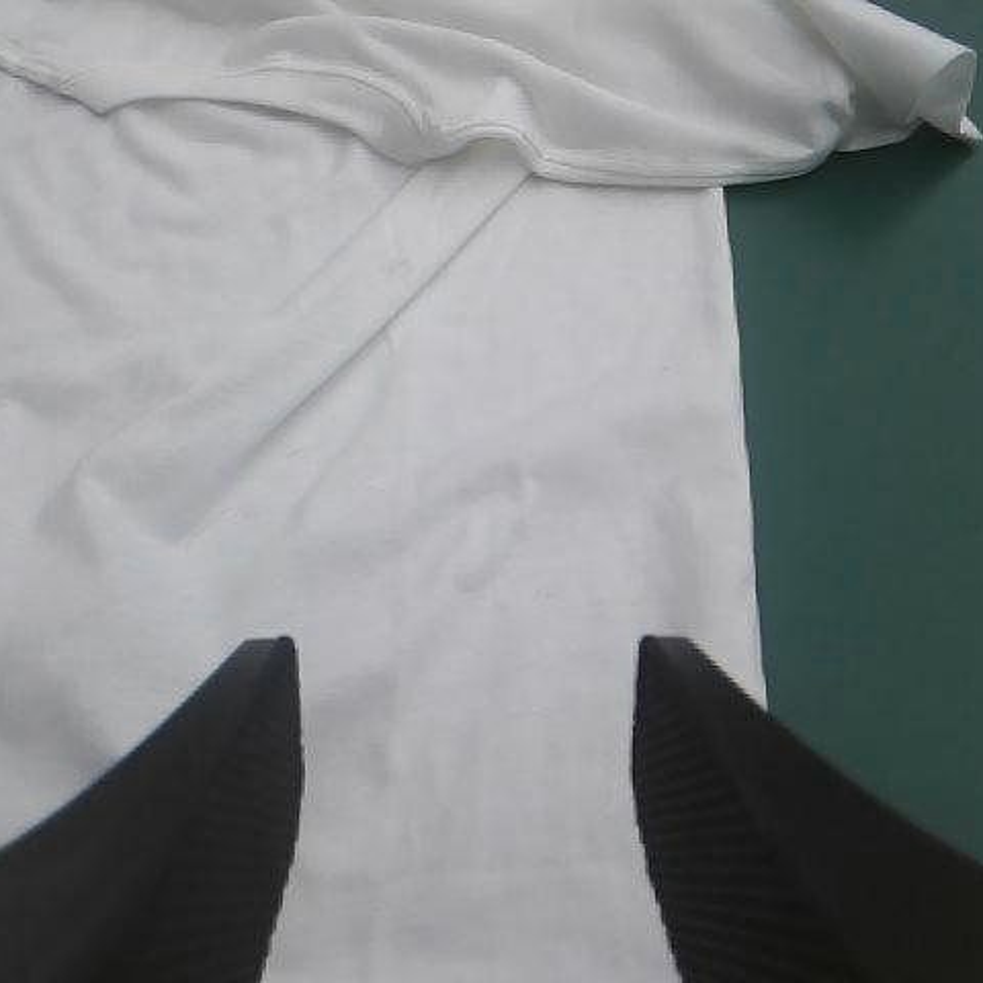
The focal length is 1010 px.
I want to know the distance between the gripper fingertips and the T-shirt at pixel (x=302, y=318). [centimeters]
The gap is 29.6 centimeters.
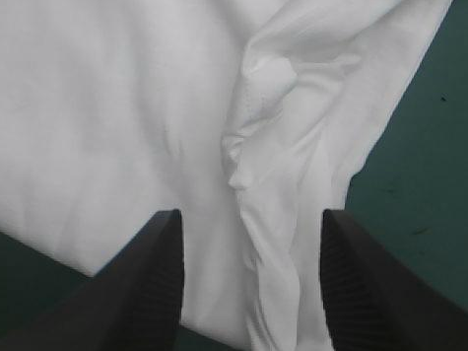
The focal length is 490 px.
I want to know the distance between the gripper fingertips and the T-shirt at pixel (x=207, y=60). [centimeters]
The gap is 16.7 centimeters.
